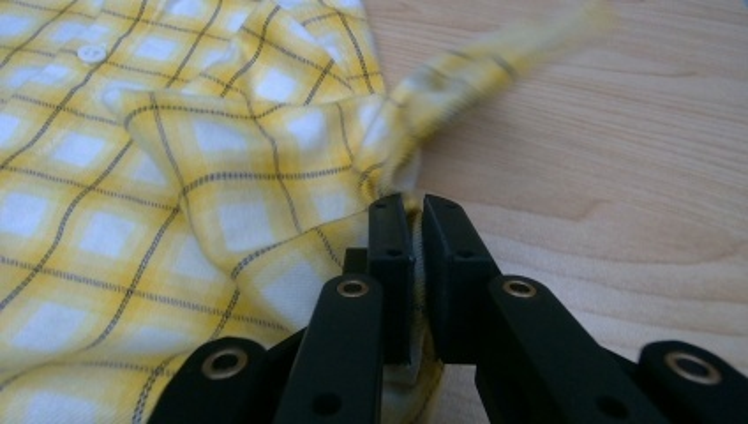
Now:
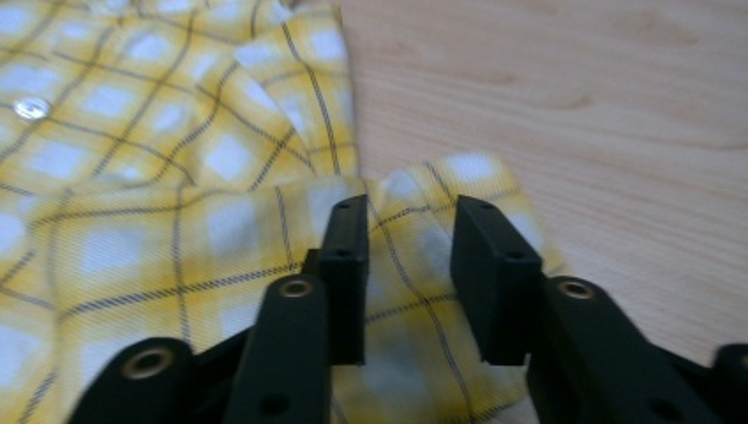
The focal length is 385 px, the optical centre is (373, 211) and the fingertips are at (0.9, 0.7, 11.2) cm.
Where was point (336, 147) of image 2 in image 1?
[368, 75]
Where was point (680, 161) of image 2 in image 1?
[640, 85]
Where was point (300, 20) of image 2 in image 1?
out of view
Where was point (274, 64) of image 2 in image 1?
[310, 7]
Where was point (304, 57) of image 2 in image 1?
[331, 5]
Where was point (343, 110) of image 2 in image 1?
[370, 47]
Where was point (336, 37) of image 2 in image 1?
out of view
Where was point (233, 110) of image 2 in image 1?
[279, 45]
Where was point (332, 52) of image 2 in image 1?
[352, 3]
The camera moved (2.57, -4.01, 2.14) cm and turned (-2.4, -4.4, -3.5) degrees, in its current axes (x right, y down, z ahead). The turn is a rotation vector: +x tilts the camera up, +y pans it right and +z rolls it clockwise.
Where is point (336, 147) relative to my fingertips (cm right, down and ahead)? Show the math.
In image 1: (368, 75)
Lens distortion: small
Without the rotation = (368, 75) rotated by (2.4, 4.4, 3.5) degrees = (407, 57)
Disparity in y = 57 - 147 = -90 px
Pixels from centre = 57 - 211 = -154 px
Depth = (focal length * move down - pixels from centre * move ahead) / disparity = (385 * (-4.01) - (-154) * 2.14) / (-90) = (-1543.85 - (-329.56)) / (-90) = -1214.29 / (-90) = 13.5 cm
Right of the camera = (x - centre x) * depth / focal length = (336 - 373) * 13.5 / 385 = -1.3 cm
Down from the camera = (y - centre y) * depth / focal length = (147 - 211) * 13.5 / 385 = -2.2 cm
Offset = (right, down, depth) - fingertips = (-1.3, -2.2, 13.5) - (0.9, 0.7, 11.2) = (-2.2, -2.9, 2.3) cm
Would closing now pinch that exact spot? no
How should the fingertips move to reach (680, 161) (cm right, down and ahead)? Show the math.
In image 1: (640, 85)
Lens distortion: small
Without the rotation = (640, 85) rotated by (2.4, 4.4, 3.5) degrees = (699, 77)
Disparity in y = 77 - 161 = -84 px
Pixels from centre = 77 - 211 = -134 px
Depth = (focal length * move down - pixels from centre * move ahead) / disparity = (385 * (-4.01) - (-134) * 2.14) / (-84) = (-1543.85 - (-286.76)) / (-84) = -1257.09 / (-84) = 15.0 cm
Right of the camera = (x - centre x) * depth / focal length = (680 - 373) * 15.0 / 385 = 12.0 cm
Down from the camera = (y - centre y) * depth / focal length = (161 - 211) * 15.0 / 385 = -1.9 cm
Offset = (right, down, depth) - fingertips = (12.0, -1.9, 15.0) - (0.9, 0.7, 11.2) = (11.1, -2.6, 3.8) cm
Would closing now pinch that exact spot? no
